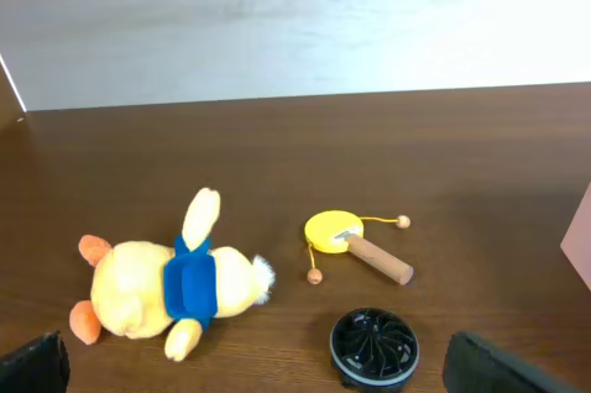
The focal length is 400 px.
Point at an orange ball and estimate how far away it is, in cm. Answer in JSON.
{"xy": [313, 274], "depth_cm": 31.3}
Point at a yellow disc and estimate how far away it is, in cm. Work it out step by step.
Position in the image: (329, 224)
Endpoints: (304, 231), (362, 231)
Apparent span = 362 - 304 = 58 px
True span: about 4.9 cm
Depth = focal length * true span / apparent span = 400 * 4.9 / 58 = 33.8 cm
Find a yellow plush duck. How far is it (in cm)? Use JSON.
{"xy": [189, 284], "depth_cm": 26.2}
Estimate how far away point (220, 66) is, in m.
0.606
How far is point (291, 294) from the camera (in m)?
0.308
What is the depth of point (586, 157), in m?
0.400
